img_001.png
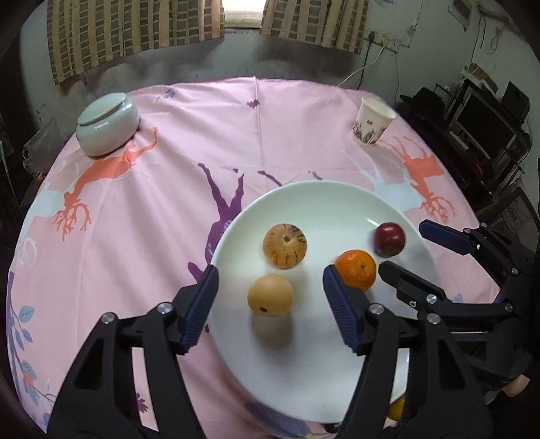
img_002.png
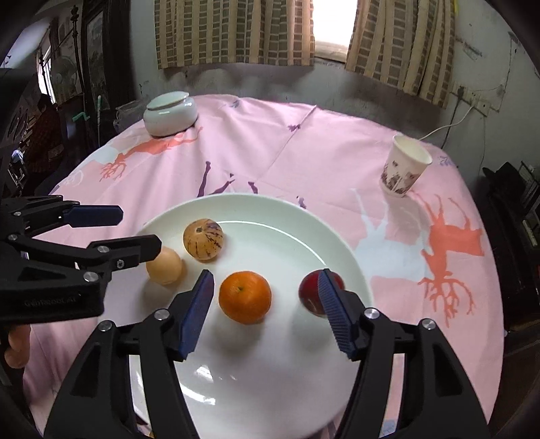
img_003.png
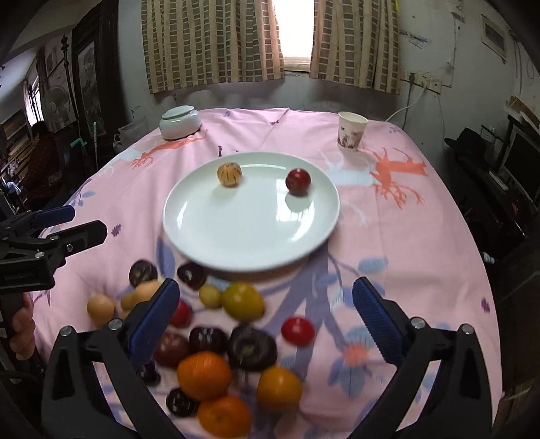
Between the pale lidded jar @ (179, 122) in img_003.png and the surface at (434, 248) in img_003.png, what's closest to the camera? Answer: surface at (434, 248) in img_003.png
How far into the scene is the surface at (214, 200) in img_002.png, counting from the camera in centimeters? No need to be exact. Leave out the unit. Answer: 23
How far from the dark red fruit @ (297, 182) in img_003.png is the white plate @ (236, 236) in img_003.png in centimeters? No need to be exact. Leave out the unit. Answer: 12
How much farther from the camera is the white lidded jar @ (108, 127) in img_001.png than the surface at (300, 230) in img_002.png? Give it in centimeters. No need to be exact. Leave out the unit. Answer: 3
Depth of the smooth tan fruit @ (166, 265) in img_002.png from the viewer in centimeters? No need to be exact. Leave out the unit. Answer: 17
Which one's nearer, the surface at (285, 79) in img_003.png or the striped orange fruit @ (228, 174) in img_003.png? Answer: striped orange fruit @ (228, 174) in img_003.png
